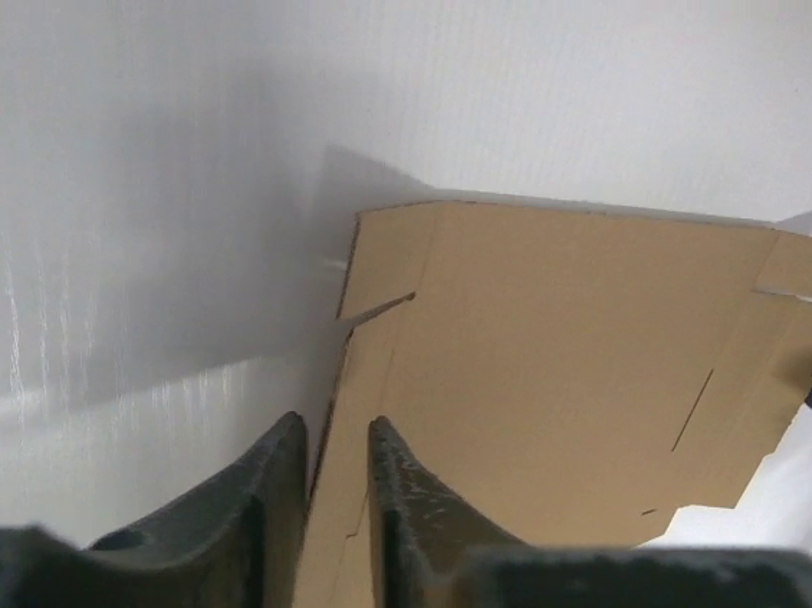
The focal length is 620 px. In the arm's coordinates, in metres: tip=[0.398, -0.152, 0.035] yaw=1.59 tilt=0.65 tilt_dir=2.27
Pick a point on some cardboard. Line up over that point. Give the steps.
Cardboard: pixel (584, 367)
Where the gripper would land: (286, 370)
Gap right in the image ≈ 0.124 m
Gap up in the image ≈ -0.034 m
Image right, in the arm's axes = (cos(yaw), sin(yaw)) = (cos(1.59), sin(1.59)) = (-0.019, 1.000)
Image up, in the arm's axes = (-sin(yaw), cos(yaw)) = (-1.000, -0.019)
Move = gap right * image right + gap up * image up = 0.124 * (-0.019, 1.000) + (-0.034) * (-1.000, -0.019) = (0.032, 0.125) m
Target = tip + move = (0.398, -0.152) + (0.032, 0.125) = (0.430, -0.027) m
Distance to move = sqrt(0.032^2 + 0.125^2) = 0.129 m
Lined up to begin with (within 0.02 m)? 0.129 >= 0.02, so no
